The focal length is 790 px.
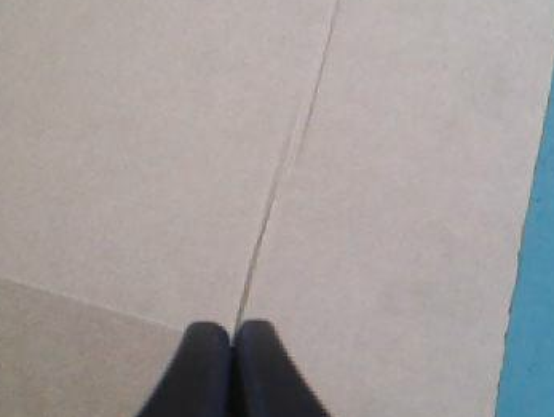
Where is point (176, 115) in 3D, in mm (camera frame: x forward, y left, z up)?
(333, 43, 40)

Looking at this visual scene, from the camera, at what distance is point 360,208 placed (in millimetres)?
329

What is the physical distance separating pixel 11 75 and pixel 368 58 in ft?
0.51

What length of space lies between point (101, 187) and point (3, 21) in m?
0.09

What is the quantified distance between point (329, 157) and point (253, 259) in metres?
0.06

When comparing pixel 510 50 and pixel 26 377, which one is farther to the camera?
pixel 510 50

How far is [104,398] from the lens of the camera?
0.30 meters

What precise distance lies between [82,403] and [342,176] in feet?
0.45

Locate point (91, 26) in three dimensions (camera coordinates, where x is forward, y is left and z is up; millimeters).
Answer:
(341, 82, 81)

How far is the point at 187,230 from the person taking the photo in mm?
320

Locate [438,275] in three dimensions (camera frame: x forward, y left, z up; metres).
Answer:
(0.324, -0.064, -0.027)

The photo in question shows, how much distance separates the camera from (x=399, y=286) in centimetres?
32.2

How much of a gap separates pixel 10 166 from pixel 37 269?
45 millimetres

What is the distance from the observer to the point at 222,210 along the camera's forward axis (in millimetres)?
324

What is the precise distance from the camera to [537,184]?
339 mm

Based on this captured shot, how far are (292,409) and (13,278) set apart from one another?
239 mm

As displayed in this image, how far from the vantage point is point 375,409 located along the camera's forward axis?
1.010ft

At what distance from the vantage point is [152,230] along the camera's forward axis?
0.32 meters

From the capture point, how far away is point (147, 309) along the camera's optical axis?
1.016 feet

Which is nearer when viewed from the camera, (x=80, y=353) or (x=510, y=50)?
(x=80, y=353)
